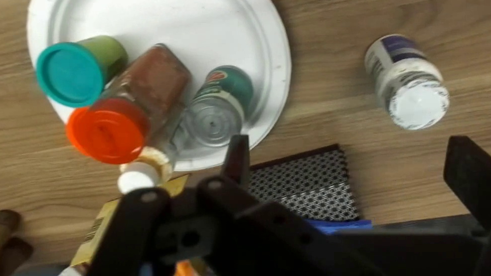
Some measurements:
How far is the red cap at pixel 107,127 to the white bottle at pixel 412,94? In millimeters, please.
approx. 202 mm
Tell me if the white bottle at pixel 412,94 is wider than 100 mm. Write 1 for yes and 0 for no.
0
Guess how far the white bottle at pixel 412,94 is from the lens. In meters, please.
approx. 0.247 m
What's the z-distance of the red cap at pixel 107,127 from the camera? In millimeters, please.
approx. 239 mm
